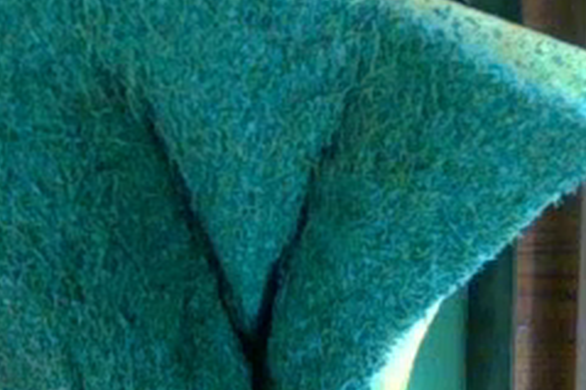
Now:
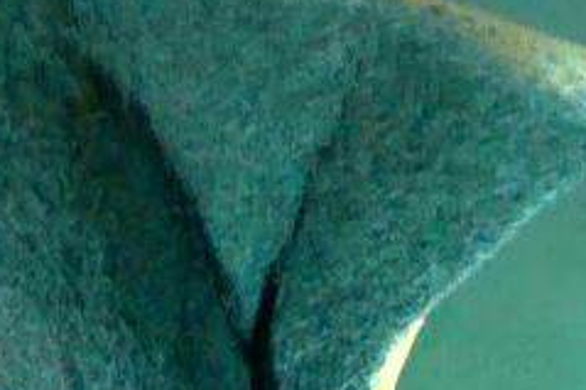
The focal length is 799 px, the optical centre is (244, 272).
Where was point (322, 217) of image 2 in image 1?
moved
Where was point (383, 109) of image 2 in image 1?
moved
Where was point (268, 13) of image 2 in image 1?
moved
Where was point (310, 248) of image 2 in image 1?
moved
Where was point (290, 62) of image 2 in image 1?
moved
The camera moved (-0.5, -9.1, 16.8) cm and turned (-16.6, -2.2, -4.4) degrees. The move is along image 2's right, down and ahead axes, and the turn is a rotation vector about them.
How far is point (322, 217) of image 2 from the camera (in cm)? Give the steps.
In image 1: it moved, so can't triangulate
Depth: about 8.2 cm
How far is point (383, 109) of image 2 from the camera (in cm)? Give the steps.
In image 1: it moved, so can't triangulate
Depth: about 7.9 cm
